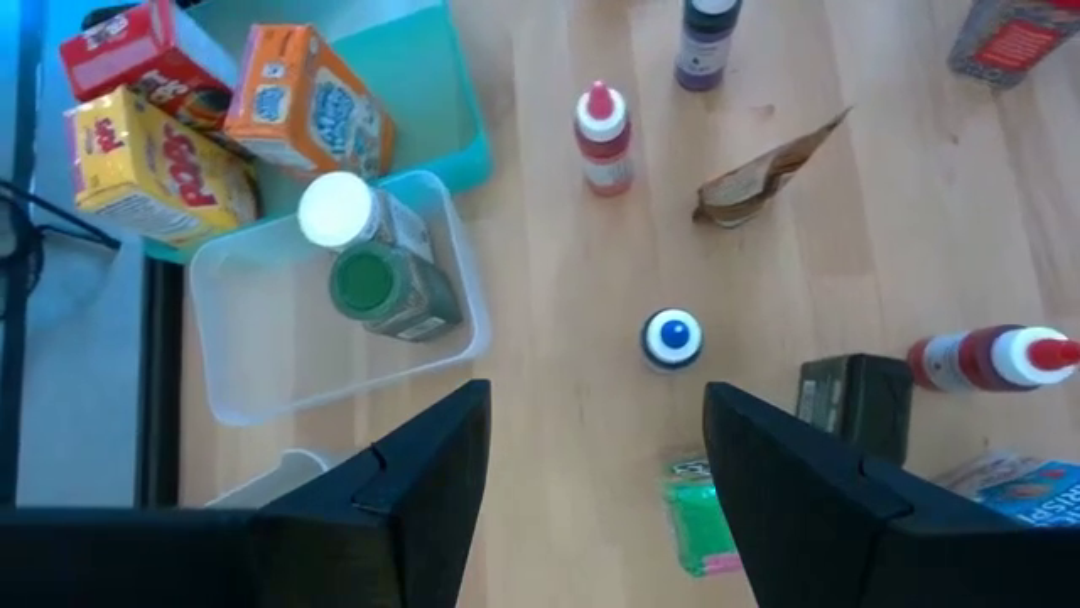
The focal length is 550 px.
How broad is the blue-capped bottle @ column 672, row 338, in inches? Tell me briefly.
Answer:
1.2 inches
